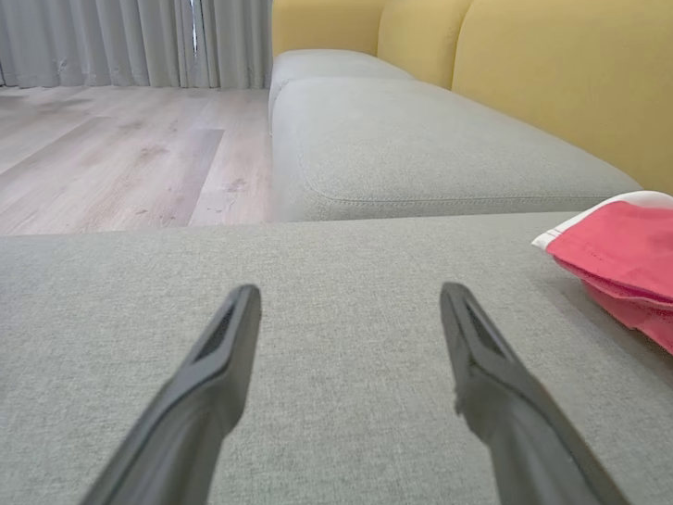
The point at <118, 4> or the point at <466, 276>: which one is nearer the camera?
It's the point at <466, 276>.
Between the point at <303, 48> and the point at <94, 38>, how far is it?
Somewhere around 166 cm.
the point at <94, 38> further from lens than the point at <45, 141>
Yep.
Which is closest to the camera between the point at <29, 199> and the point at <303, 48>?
The point at <29, 199>, I think.
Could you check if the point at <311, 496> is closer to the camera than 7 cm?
Nope.
